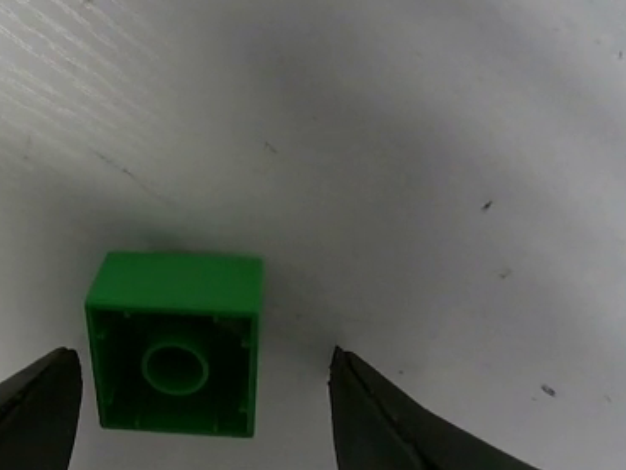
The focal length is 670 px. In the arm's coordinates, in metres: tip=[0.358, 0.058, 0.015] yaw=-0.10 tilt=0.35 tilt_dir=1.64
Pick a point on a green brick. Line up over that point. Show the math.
Green brick: at (170, 315)
Going straight down, the gripper lands at: (204, 364)
Error right in the picture ≈ -0.005 m
Error up in the picture ≈ 0.022 m
Picture right, in the arm's axes = (cos(yaw), sin(yaw)) = (cos(-0.10), sin(-0.10)) = (0.995, -0.100)
Picture up, in the arm's axes = (-sin(yaw), cos(yaw)) = (0.100, 0.995)
Move = error right · picture right + error up · picture up = -0.005 · (0.995, -0.100) + 0.022 · (0.100, 0.995) = (-0.003, 0.022) m
Target = tip + move = (0.358, 0.058) + (-0.003, 0.022) = (0.355, 0.080) m
Distance to move = √((-0.003)² + 0.022²) = 0.022 m
Lined up before moving (within 0.02 m)? 0.022 ≥ 0.02, so no
